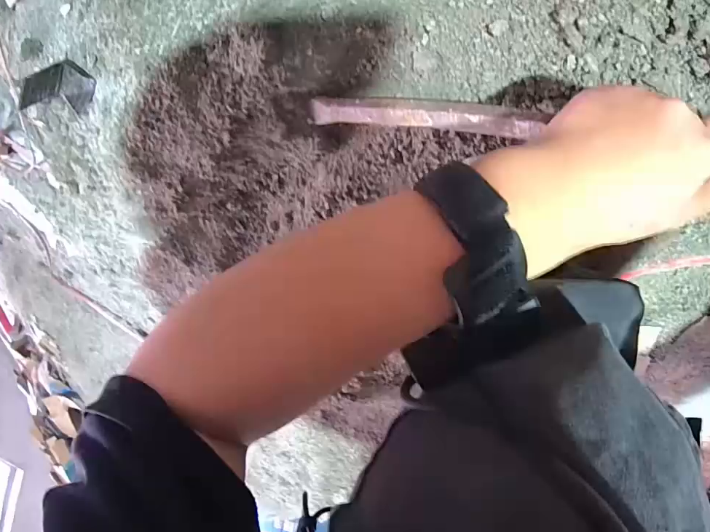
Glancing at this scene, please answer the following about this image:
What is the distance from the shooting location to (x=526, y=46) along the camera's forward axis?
240 millimetres

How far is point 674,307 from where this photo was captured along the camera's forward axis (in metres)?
0.399

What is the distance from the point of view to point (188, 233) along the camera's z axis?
1.562 feet

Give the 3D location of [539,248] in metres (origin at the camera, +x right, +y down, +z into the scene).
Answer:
(0.073, -0.008, 0.167)

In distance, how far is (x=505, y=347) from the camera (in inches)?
7.80

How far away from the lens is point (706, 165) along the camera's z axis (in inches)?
6.06

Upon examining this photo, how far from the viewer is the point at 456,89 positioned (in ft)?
0.916

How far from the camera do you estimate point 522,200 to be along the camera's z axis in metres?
0.161

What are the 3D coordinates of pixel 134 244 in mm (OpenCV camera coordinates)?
(-275, -32, 505)

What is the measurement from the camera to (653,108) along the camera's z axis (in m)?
0.158

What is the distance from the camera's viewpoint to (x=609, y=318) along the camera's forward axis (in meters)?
0.255
